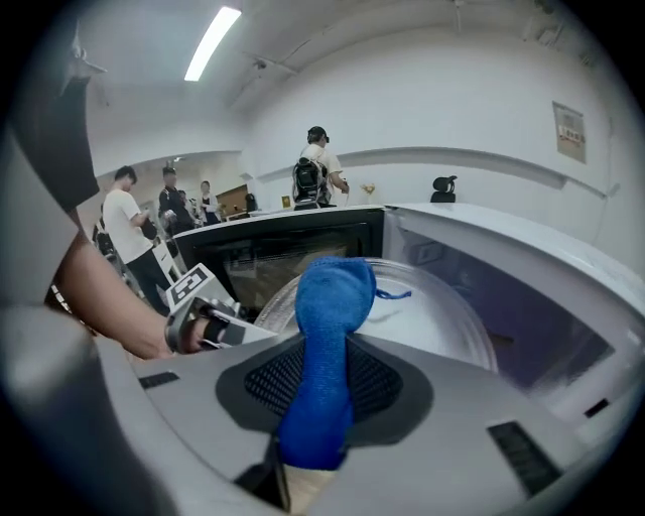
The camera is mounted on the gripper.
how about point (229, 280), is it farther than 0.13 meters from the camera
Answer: Yep.
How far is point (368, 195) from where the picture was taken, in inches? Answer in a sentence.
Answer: Point (368, 195) appears at a camera distance of 73.8 inches.
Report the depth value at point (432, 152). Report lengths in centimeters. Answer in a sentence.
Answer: Point (432, 152) sits 121.6 centimeters from the camera.
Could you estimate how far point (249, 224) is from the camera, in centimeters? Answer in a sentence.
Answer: Seen from the camera, point (249, 224) lies at a depth of 19.7 centimeters.
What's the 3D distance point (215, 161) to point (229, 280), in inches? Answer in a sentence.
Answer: The real-world distance between point (215, 161) and point (229, 280) is approximately 200.8 inches.
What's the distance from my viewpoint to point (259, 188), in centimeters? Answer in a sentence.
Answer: Point (259, 188) is at a depth of 320.7 centimeters.
